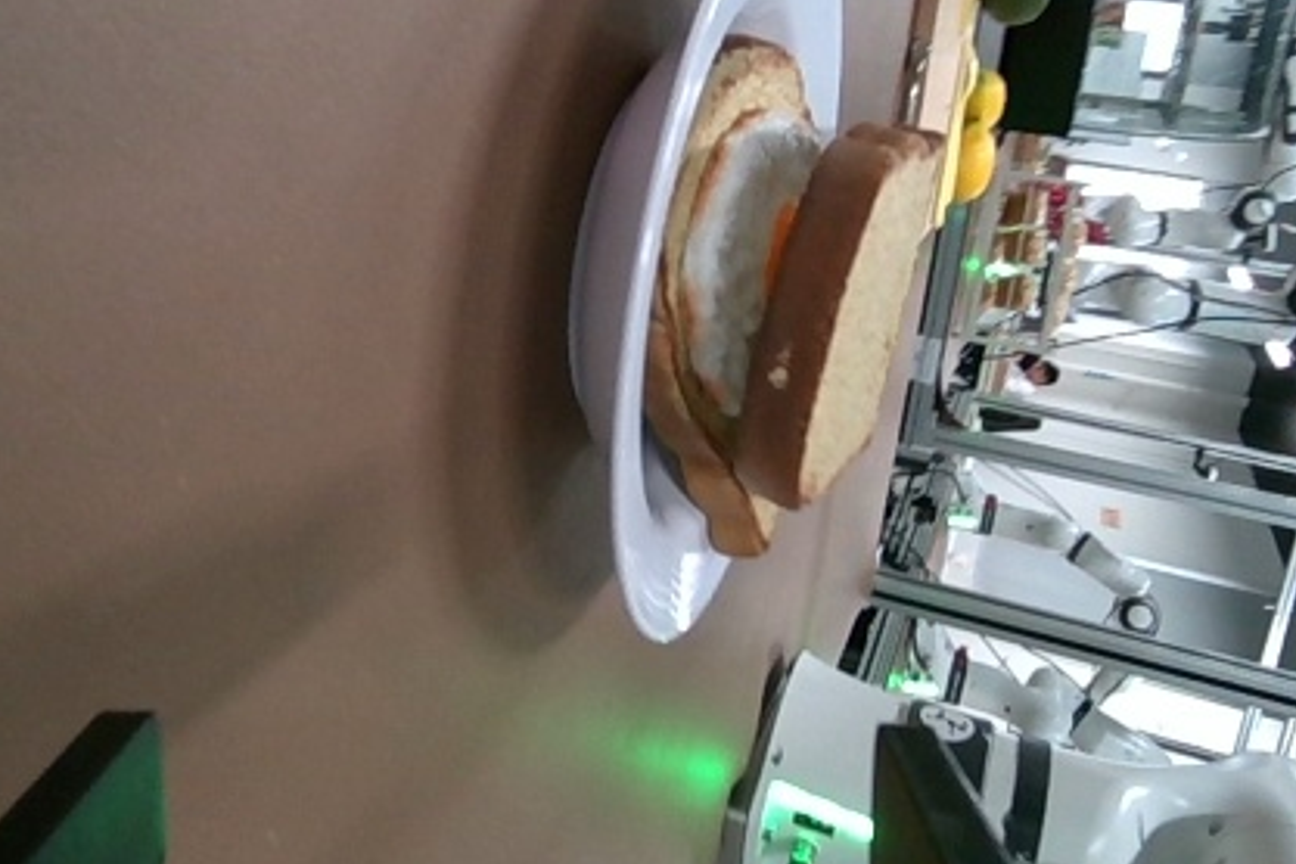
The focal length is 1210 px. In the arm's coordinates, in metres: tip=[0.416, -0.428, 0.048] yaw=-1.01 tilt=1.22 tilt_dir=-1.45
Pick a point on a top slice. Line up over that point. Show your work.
Top slice: at (837, 306)
Spot straight below the gripper: (174, 677)
Error right in the image ≈ 0.177 m
Error up in the image ≈ -0.011 m (as if seen from straight overhead; perspective puts the point's pixel above the landing spot)
Image right, in the arm's axes = (cos(yaw), sin(yaw)) = (cos(-1.01), sin(-1.01)) = (0.532, -0.847)
Image up, in the arm's axes = (-sin(yaw), cos(yaw)) = (0.847, 0.532)
Move = error right × image right + error up × image up = 0.177 × (0.532, -0.847) + (-0.011) × (0.847, 0.532) = (0.085, -0.156) m
New position = tip + move = (0.416, -0.428) + (0.085, -0.156) = (0.501, -0.584) m
Length of the move = √(0.085² + (-0.156)²) = 0.178 m
Lined up already (within 0.02 m)? 0.178 ≥ 0.02, so no
